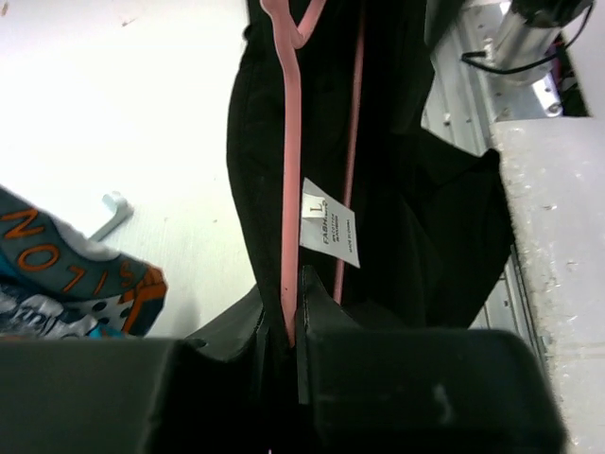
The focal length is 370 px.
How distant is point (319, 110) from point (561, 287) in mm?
356

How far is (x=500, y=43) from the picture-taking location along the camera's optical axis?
1.528 feet

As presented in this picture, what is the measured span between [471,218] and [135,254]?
40.0cm

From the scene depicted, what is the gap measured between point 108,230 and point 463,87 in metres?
0.500

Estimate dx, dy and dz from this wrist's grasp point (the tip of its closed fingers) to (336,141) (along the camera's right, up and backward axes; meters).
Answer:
(0.021, 0.061, -0.031)

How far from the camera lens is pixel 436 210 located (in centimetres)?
43.0

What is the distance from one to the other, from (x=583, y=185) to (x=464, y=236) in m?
0.150

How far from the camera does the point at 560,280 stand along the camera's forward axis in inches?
15.19

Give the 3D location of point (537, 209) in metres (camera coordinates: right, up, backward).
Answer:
(0.264, 0.026, -0.415)

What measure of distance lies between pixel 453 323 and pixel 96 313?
1.106 feet

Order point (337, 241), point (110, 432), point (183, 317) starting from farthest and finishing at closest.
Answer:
1. point (183, 317)
2. point (337, 241)
3. point (110, 432)

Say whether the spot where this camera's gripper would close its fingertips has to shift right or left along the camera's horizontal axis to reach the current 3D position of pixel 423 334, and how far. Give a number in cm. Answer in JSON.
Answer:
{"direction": "right", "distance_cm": 1.7}

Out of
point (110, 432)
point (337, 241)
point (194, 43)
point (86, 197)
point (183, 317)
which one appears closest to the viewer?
point (110, 432)

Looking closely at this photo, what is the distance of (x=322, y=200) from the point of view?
15.0 cm

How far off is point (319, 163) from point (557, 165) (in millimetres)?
393

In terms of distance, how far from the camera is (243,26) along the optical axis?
1.830 ft

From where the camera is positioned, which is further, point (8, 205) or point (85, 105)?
point (85, 105)

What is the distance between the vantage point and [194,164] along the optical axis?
1.580ft

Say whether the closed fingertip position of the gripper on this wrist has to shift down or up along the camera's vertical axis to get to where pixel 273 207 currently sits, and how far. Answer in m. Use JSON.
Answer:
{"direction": "up", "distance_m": 0.025}

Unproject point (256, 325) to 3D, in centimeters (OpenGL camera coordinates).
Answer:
(-1.1, -2.2, -8.7)

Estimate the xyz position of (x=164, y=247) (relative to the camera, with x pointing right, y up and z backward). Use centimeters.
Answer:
(-16.9, -1.8, -44.4)

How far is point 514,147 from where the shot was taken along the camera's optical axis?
446 millimetres

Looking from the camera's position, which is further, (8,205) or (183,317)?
(183,317)

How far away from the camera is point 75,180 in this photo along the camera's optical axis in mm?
486

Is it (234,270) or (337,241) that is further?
(234,270)

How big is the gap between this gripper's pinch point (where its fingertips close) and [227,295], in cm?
28.5

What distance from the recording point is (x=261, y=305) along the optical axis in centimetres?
10.1
